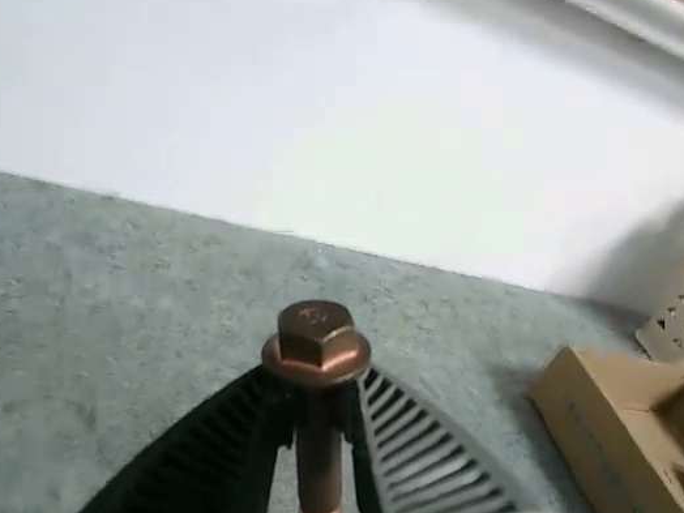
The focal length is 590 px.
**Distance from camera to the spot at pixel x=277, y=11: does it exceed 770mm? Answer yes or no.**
no

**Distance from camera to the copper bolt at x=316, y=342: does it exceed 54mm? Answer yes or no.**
yes

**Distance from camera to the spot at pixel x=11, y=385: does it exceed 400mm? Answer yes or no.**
no

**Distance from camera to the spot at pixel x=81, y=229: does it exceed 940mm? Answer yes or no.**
no

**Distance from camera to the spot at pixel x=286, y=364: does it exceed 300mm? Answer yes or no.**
no

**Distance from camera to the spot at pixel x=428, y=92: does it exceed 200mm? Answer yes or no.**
yes

